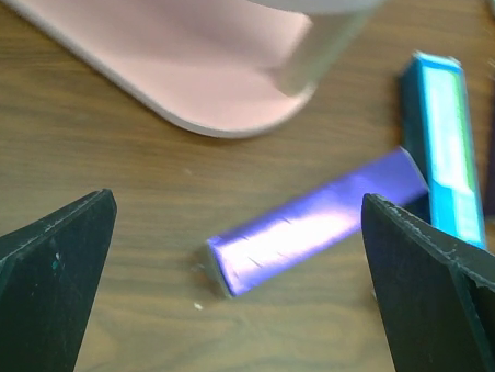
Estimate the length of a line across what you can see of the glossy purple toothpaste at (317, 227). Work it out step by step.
Actual span ~ 4.1 cm
Edges: (301, 196), (327, 247)
Apparent span = sqrt((327 - 301)**2 + (247 - 196)**2) = 57 px
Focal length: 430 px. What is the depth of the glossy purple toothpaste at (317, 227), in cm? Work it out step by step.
Distance from the camera = focal length * actual span / apparent span = 430 * 4.1 / 57 = 30.9 cm
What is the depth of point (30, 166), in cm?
31.7
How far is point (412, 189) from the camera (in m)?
0.35
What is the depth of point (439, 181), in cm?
36.9
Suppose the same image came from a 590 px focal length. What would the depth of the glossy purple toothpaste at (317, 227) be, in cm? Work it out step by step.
Distance from the camera = focal length * actual span / apparent span = 590 * 4.1 / 57 = 42.4 cm
